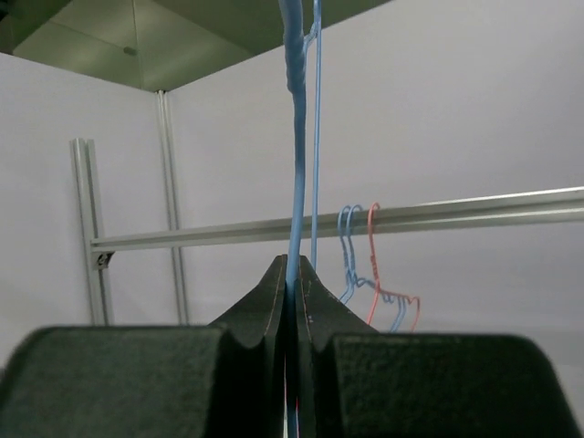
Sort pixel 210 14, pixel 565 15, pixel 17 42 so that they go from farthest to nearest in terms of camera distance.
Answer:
pixel 17 42 > pixel 210 14 > pixel 565 15

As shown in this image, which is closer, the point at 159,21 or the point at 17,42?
the point at 159,21

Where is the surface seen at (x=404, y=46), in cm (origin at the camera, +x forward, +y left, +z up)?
(70.1, -22.1, 35.2)

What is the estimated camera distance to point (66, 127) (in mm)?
835

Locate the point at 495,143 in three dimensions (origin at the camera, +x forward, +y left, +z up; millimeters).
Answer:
(631, -362, 143)

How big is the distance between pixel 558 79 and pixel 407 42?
27.1 cm

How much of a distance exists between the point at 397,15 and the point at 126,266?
0.884 meters

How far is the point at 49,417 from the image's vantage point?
1.16 inches

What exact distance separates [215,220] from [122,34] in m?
2.447

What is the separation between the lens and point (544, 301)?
599 mm

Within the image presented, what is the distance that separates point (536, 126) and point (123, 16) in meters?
2.998

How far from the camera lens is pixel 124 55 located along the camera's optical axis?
2.669m

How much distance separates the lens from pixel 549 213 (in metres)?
0.337

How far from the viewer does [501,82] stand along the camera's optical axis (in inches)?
24.32

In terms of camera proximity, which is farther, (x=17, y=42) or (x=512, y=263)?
(x=17, y=42)

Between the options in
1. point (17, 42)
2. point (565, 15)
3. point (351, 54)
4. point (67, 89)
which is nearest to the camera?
point (565, 15)

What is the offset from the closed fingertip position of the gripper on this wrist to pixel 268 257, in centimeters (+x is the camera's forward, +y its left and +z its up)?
(75.3, 6.0, -6.9)

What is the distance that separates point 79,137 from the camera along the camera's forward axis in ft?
2.818

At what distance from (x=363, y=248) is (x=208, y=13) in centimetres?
252.3

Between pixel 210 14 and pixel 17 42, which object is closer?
pixel 210 14

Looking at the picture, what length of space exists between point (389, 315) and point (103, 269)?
2.114 feet

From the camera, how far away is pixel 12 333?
72.6 cm

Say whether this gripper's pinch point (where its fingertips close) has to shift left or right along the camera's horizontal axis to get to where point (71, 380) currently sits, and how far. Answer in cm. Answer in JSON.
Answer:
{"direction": "left", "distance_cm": 1.8}

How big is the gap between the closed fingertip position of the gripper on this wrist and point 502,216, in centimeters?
29.9

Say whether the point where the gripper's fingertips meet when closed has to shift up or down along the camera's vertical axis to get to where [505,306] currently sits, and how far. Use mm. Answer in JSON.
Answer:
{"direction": "down", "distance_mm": 130}

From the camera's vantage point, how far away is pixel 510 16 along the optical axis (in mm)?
602

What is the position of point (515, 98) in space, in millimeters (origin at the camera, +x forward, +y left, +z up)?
(609, -384, 217)
